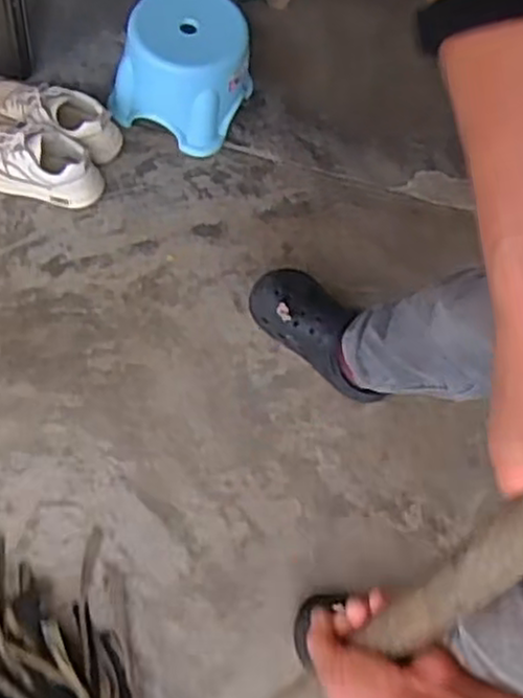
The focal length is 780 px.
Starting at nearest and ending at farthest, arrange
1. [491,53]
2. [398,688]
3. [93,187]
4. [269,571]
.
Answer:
[491,53]
[398,688]
[269,571]
[93,187]

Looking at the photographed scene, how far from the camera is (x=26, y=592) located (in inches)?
41.00

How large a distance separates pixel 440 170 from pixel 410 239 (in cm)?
15.6

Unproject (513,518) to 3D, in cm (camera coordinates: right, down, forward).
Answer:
(11.8, 7.9, 39.9)

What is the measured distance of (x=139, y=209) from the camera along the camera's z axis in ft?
4.211

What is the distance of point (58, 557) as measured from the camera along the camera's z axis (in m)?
1.076

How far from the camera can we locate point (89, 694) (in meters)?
0.988

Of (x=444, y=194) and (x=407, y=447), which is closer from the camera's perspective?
(x=407, y=447)

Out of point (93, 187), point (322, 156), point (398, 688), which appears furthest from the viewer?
point (322, 156)

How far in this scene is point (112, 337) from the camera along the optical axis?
1.203 m

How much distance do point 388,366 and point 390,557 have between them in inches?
11.30

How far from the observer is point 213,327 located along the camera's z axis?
4.037ft

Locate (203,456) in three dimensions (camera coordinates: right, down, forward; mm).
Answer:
(-88, 156, 1157)

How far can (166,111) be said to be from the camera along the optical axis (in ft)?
4.163

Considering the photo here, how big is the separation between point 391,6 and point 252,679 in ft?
4.105

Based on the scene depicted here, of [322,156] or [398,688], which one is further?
[322,156]

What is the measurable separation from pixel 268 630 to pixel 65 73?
0.986m

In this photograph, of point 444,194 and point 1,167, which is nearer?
point 1,167

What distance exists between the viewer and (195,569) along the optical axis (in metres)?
1.106

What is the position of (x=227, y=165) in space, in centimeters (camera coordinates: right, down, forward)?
(-6.0, -32.3, 134.6)

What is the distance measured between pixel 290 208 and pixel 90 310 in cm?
38.4

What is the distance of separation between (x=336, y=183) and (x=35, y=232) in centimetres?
52.6

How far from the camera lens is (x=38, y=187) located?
4.023 feet
